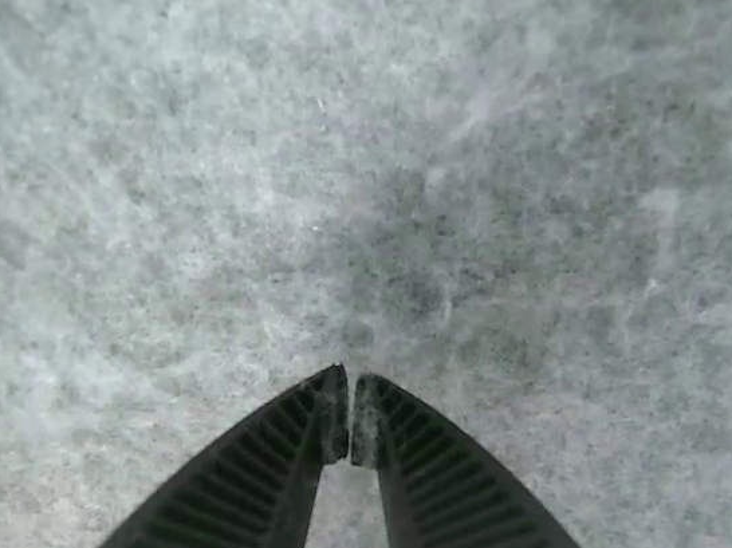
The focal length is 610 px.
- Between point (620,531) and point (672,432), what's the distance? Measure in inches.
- Around 1.0 in.
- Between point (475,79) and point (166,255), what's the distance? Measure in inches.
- Around 2.8 in.
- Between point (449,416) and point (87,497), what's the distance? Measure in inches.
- Around 3.3 in.
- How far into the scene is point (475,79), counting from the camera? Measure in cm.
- It's 11.5 cm away.
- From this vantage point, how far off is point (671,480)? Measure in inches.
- 5.2 in.
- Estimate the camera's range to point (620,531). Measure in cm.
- About 13.4 cm.
